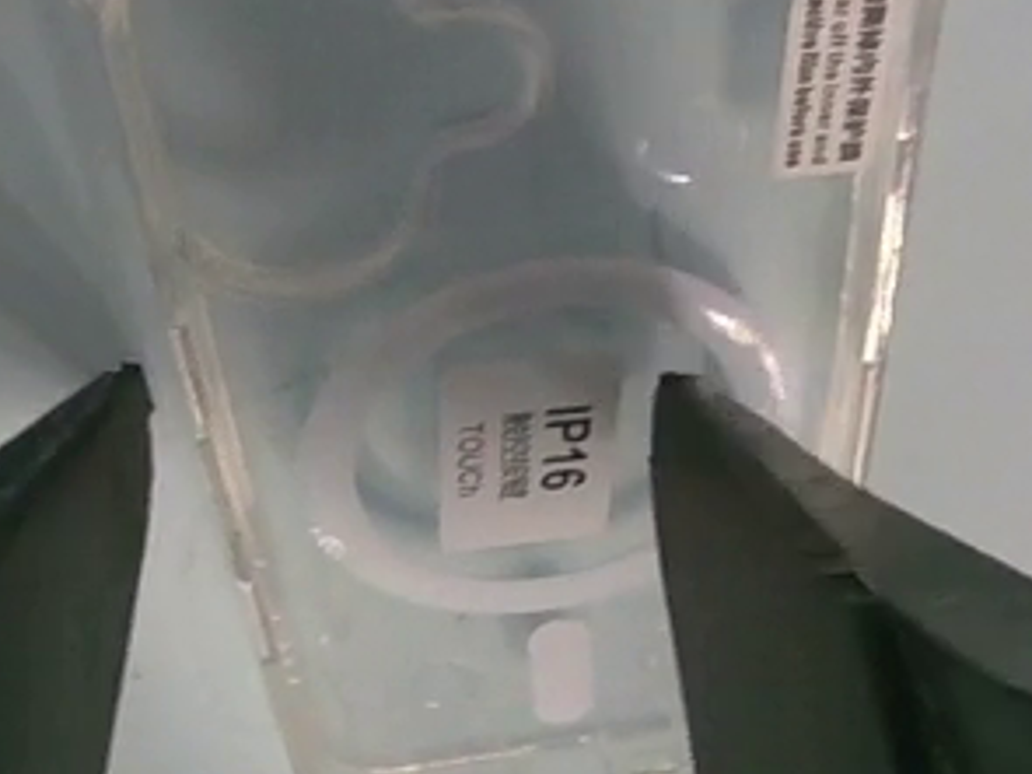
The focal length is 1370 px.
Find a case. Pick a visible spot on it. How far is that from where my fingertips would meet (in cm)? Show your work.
Where the fingertips would meet: at (395, 395), depth: about 14.9 cm
Case: at (519, 57), depth: about 13.1 cm
Forward = object depth - fingertip depth = 13.1 - 14.9 = -1.8 cm
Right of the fingertips: about 1.2 cm
Down from the fingertips: about -3.4 cm
Distance = sqrt(forward^2 + right^2 + down^2) = sqrt((-1.8)^2 + 1.2^2 + (-3.4)^2) = 4.0 cm
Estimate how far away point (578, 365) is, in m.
0.157
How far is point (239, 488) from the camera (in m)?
0.165
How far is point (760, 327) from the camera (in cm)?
15.6
